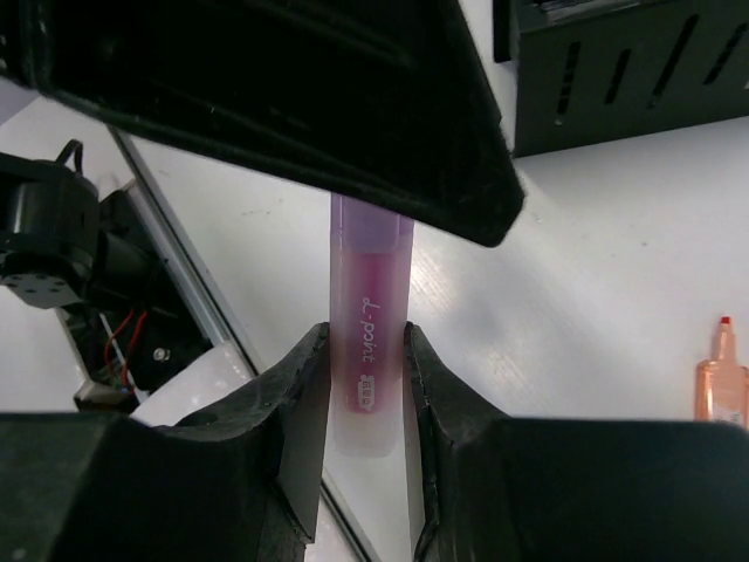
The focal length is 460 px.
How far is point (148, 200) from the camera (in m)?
0.442
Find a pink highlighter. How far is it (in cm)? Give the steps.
Pixel: (370, 237)
Endpoints: (330, 325), (403, 326)
Size in pixels = sqrt((403 - 330)^2 + (326 - 325)^2) = 73 px
Physical size: about 2.2 cm
Distance from the camera = focal length * physical size / size in pixels = 460 * 2.2 / 73 = 13.9 cm
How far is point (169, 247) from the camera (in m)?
0.416
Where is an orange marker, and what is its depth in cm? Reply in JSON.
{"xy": [721, 377], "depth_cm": 27.9}
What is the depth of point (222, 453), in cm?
5.0
